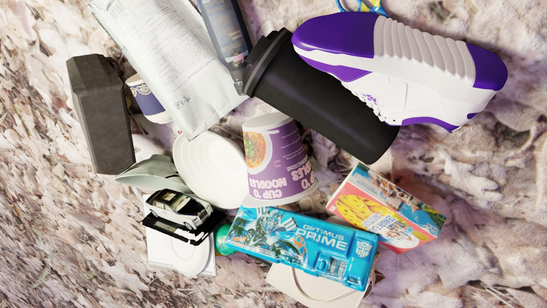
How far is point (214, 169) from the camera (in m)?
0.716
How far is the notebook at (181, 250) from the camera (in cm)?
90.4
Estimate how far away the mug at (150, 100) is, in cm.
71.4
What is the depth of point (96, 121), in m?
0.716
